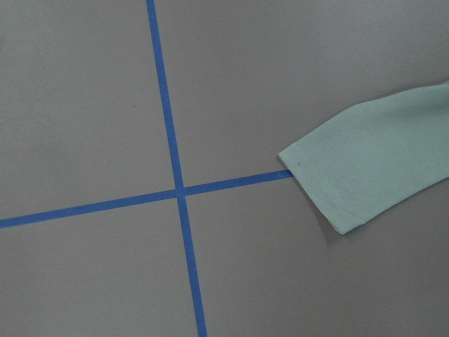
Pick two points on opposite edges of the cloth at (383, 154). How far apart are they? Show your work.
Real span ≈ 12.4 cm
Opposite edges: (356, 105), (407, 197)
Span in pixels = √((407 - 356)² + (197 - 105)²) = 105 px
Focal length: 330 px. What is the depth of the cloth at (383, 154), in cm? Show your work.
Distance = focal length × real span / span in pixels = 330 × 12.4 / 105 = 39.0 cm
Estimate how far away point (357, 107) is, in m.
0.393
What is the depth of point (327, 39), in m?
0.407
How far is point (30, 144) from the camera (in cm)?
39.3
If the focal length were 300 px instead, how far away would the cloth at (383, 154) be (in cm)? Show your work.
Distance = focal length × real span / span in pixels = 300 × 12.4 / 105 = 35.4 cm
